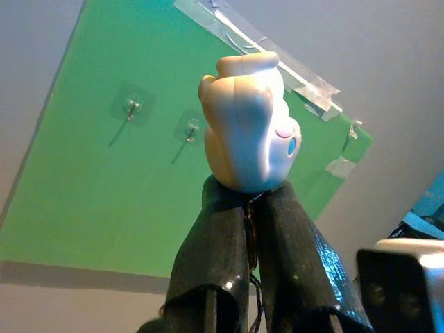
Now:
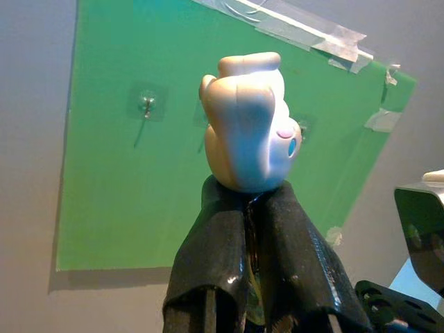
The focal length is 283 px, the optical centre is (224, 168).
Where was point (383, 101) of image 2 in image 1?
[343, 150]
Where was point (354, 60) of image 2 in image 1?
[326, 110]
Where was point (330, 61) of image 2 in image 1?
[306, 106]
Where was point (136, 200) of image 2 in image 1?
[98, 199]
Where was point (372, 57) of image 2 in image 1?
[341, 110]
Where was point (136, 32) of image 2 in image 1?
[138, 39]
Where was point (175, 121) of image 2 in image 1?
[156, 129]
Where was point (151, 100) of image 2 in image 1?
[137, 105]
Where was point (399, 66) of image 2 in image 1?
[361, 123]
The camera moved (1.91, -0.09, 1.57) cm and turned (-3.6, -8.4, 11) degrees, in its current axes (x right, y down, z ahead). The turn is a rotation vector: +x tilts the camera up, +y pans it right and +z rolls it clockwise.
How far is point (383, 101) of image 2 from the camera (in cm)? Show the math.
Match in image 1: (343, 150)
Lens distortion: small
With the camera's turn undone = (343, 150) rotated by (3.6, 8.4, -11) degrees = (388, 101)
Parallax in x = 388 - 383 = 5 px, too small to triangulate
Estimated depth ≈ 52.5 cm
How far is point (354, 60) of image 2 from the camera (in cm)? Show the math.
Match in image 1: (326, 110)
Lens distortion: small
With the camera's turn undone = (326, 110) rotated by (3.6, 8.4, -11) degrees = (362, 63)
Parallax in x = 362 - 354 = 8 px, too small to triangulate
Estimated depth ≈ 46.5 cm
